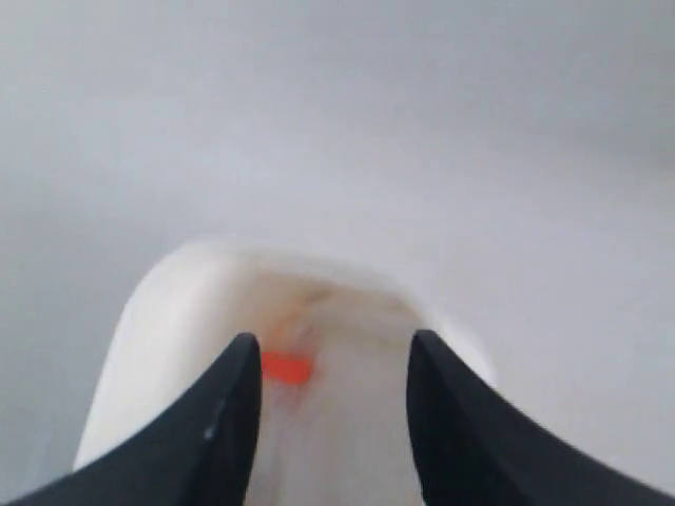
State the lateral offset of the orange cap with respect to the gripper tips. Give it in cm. Left by 3.2 centimetres.
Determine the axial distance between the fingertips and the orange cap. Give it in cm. 19.8 centimetres.
